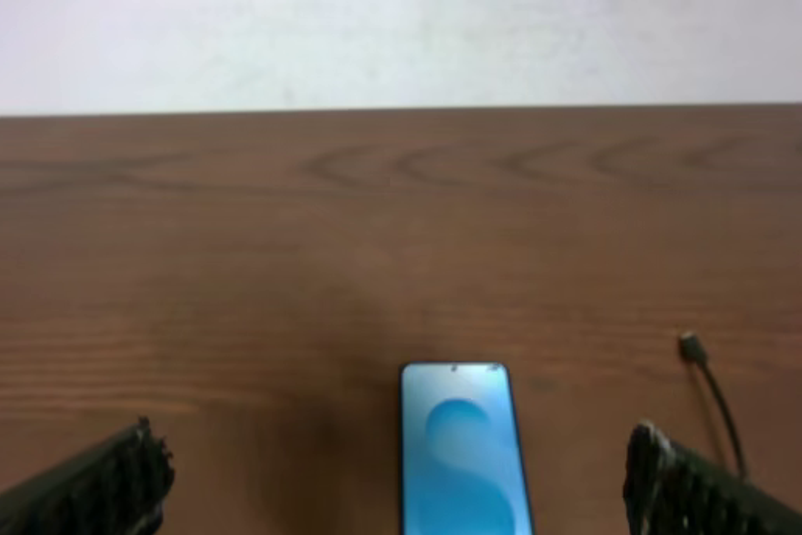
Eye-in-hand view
Prompt: In the gripper's frame of reference, is the phone up or down from the jaws' axis, and how much?
A. up 173 millimetres B. down 173 millimetres
Response: B. down 173 millimetres

Prompt: Compared with the jaws, is the phone on the left or the right?
A. left B. right
Response: B. right

Prompt: Give the along-axis distance from the fingertip plane to the phone.
A. 68 millimetres B. 137 millimetres
Response: B. 137 millimetres

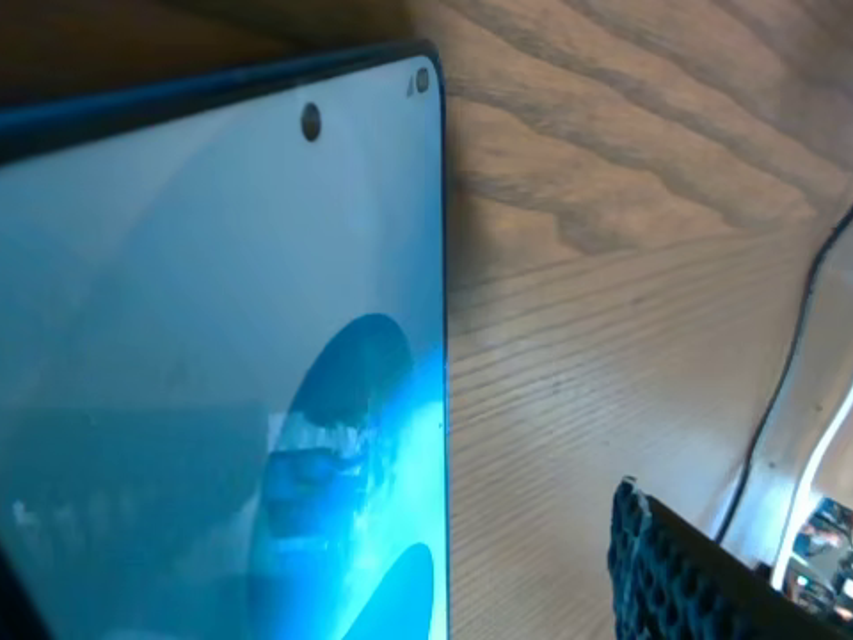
Prompt: In the gripper's frame of reference, is the phone up or down from the jaws' axis, and how much?
A. down 37 millimetres B. up 37 millimetres
Response: B. up 37 millimetres

Prompt: Compared with the jaws, is the phone on the left or the right?
A. left B. right
Response: A. left

